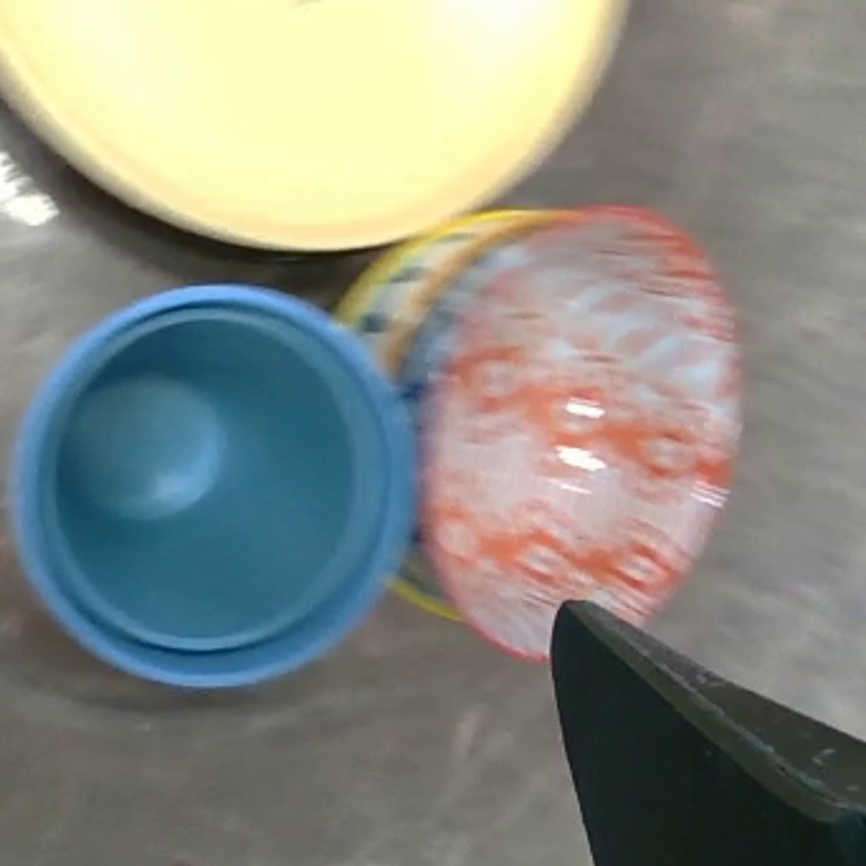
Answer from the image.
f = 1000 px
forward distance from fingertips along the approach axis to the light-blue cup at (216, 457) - 14.1 cm
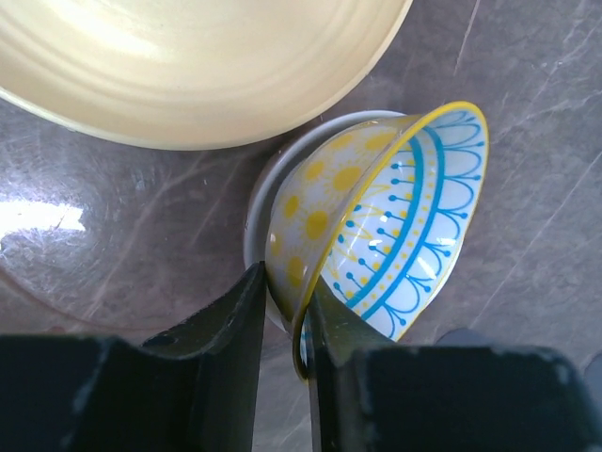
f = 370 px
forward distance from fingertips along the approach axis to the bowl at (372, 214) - 5.2 cm
